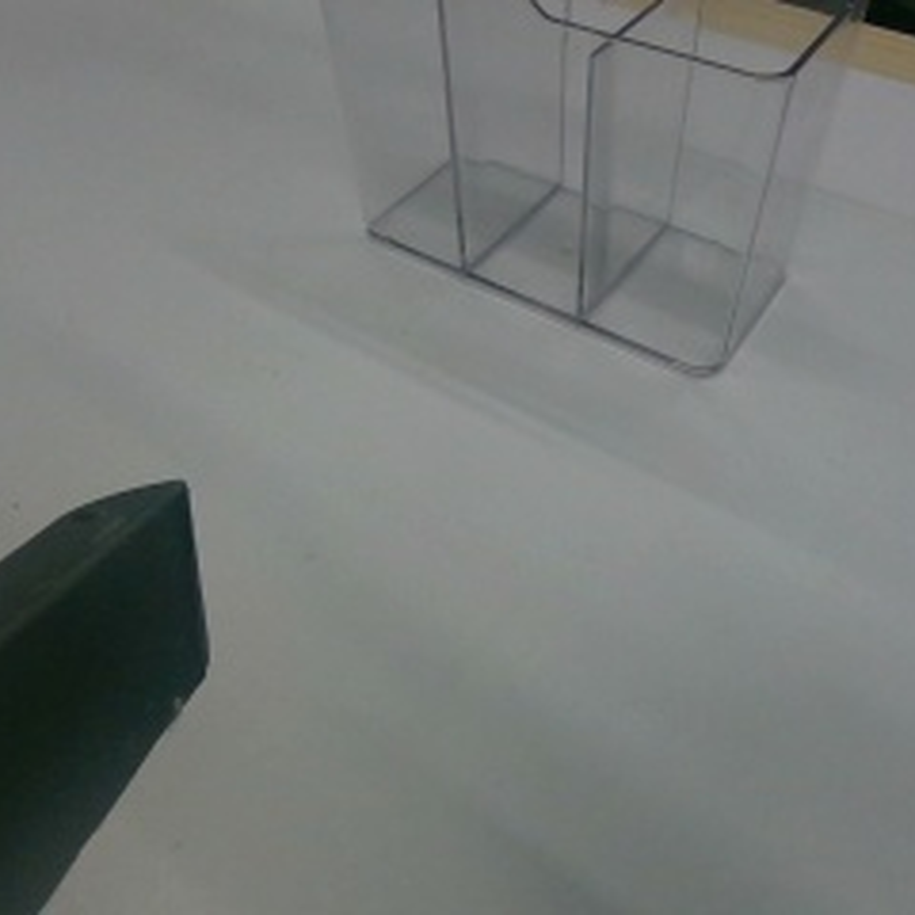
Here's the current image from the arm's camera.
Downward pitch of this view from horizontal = 51 deg
